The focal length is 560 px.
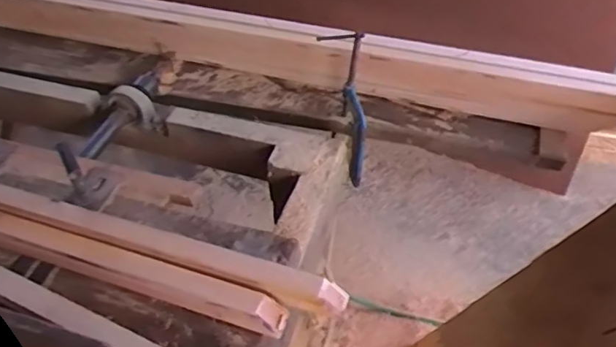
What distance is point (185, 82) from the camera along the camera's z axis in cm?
134.5

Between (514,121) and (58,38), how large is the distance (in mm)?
1213

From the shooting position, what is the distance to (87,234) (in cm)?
88.3

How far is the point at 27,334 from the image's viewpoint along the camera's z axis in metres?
0.717

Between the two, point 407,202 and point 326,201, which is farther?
point 407,202

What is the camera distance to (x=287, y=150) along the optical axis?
3.707ft

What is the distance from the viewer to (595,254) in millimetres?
1101

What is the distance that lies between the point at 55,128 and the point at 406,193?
120.7 cm

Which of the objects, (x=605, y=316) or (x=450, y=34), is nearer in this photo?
(x=605, y=316)

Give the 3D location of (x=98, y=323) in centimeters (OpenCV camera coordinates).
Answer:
(-29.0, 20.7, 78.1)

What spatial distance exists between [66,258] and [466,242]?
1.356 meters

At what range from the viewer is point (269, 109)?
1279 millimetres

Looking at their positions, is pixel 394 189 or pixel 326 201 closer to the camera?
pixel 326 201

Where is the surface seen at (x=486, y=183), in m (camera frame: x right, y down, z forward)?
(0.657, 0.037, 2.044)

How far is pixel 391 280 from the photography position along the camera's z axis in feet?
5.737

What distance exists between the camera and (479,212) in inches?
76.93

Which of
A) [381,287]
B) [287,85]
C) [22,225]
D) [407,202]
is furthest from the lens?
[407,202]

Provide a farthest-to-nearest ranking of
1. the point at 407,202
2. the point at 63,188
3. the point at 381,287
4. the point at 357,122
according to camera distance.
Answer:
the point at 407,202 > the point at 381,287 > the point at 357,122 > the point at 63,188

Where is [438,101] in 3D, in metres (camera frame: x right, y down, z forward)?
(0.286, -0.158, 1.210)

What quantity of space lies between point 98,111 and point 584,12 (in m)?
1.648

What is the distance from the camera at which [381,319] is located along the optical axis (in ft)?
5.373

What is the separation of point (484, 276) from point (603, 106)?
0.808m

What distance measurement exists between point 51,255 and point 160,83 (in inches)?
22.72
